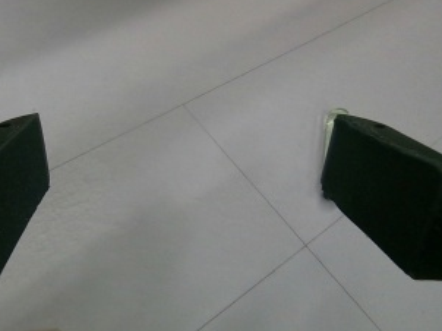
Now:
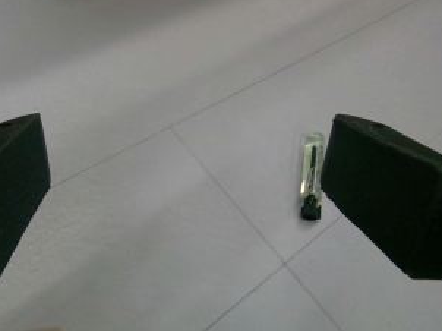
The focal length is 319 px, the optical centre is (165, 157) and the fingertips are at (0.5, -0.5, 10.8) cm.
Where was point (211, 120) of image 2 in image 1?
[226, 97]
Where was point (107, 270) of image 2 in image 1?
[116, 249]
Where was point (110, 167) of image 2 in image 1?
[120, 145]
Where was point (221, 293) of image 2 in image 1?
[237, 275]
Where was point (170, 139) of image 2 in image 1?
[183, 117]
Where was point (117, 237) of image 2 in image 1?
[127, 217]
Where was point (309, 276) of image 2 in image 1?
[332, 258]
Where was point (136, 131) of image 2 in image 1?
[148, 108]
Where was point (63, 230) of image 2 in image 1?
[71, 209]
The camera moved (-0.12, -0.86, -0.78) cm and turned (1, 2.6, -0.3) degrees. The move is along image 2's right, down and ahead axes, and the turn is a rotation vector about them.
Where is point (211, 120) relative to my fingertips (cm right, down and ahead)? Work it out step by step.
Match in image 1: (226, 97)
Lens distortion: small
Without the rotation = (226, 97) rotated by (-1, -2.6, 0.3) degrees = (211, 103)
Disparity in y = 103 - 120 = -17 px
Pixels from centre = 103 - 157 = -54 px
Depth = (focal length * move down - pixels from centre * move ahead) / disparity = (319 * (-0.86) - (-54) * (-0.78)) / (-17) = (-274.34 - 42.12) / (-17) = -316.46 / (-17) = 18.6 cm
Right of the camera = (x - centre x) * depth / focal length = (211 - 165) * 18.6 / 319 = 2.7 cm
Down from the camera = (y - centre y) * depth / focal length = (120 - 157) * 18.6 / 319 = -2.2 cm
From the fingertips = (right, down, depth) - fingertips = (2.7, -2.2, 18.6) - (0.5, -0.5, 10.8) = (2.2, -1.7, 7.8) cm
Between the fingers? no
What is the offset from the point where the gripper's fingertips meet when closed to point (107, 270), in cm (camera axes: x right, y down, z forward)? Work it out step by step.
Match in image 1: (116, 249)
Lens distortion: small
Without the rotation = (116, 249) rotated by (-1, -2.6, 0.3) degrees = (100, 256)
Disparity in y = 256 - 270 = -14 px
Pixels from centre = 256 - 157 = 99 px
Depth = (focal length * move down - pixels from centre * move ahead) / disparity = (319 * (-0.86) - 99 * (-0.78)) / (-14) = (-274.34 - (-77.22)) / (-14) = -197.12 / (-14) = 14.1 cm
Right of the camera = (x - centre x) * depth / focal length = (107 - 165) * 14.1 / 319 = -2.6 cm
Down from the camera = (y - centre y) * depth / focal length = (270 - 157) * 14.1 / 319 = 5.0 cm
From the fingertips = (right, down, depth) - fingertips = (-2.6, 5.0, 14.1) - (0.5, -0.5, 10.8) = (-3.1, 5.5, 3.3) cm
Between the fingers? no
